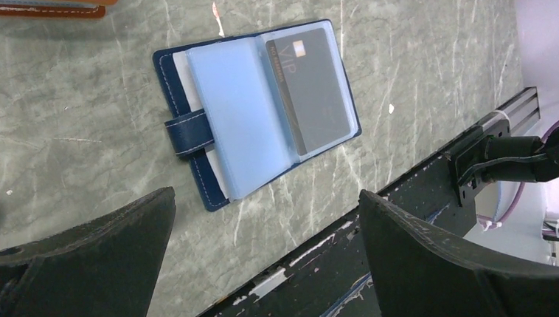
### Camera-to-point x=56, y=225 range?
161 mm.

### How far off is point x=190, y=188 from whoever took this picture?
203 mm.

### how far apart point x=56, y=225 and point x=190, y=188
73 mm.

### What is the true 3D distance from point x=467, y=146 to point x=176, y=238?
399 mm.

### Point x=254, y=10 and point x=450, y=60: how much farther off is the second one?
182 mm.

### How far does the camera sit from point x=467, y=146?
430 mm.

